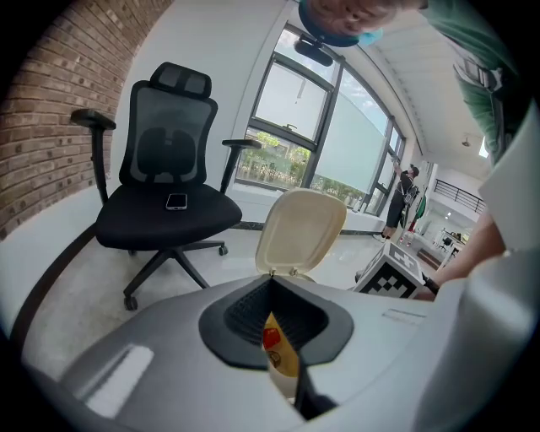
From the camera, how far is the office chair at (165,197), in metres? 0.436
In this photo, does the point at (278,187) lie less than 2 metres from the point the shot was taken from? yes
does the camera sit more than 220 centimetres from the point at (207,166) no
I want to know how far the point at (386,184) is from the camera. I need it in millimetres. 2323
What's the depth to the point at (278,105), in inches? 43.5
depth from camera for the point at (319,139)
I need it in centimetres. 136.4
